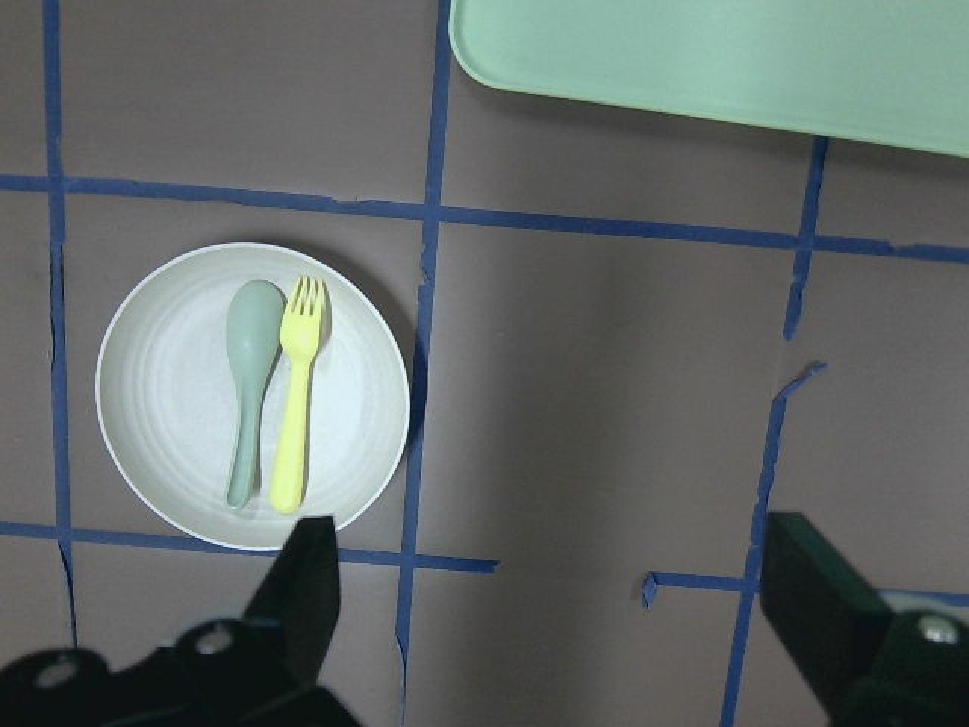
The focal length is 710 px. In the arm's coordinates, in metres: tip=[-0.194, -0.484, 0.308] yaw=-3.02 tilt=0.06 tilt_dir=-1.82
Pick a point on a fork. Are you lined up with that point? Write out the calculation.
Fork: at (300, 329)
Where the gripper would land: (515, 347)
Error right in the image: about -0.136 m
Error up in the image: about 0.016 m
Image right, in the arm's axes = (cos(yaw), sin(yaw)) = (cos(-3.02), sin(-3.02)) = (-0.993, -0.121)
Image up, in the arm's axes = (-sin(yaw), cos(yaw)) = (0.121, -0.993)
Move = error right * image right + error up * image up = -0.136 * (-0.993, -0.121) + 0.016 * (0.121, -0.993) = (0.137, 0.001) m
Goal = tip + move = (-0.194, -0.484) + (0.137, 0.001) = (-0.057, -0.483) m
Length of the move = sqrt(0.137^2 + 0.001^2) = 0.137 m
Lined up (within 0.02 m)? 0.137 >= 0.02, so no
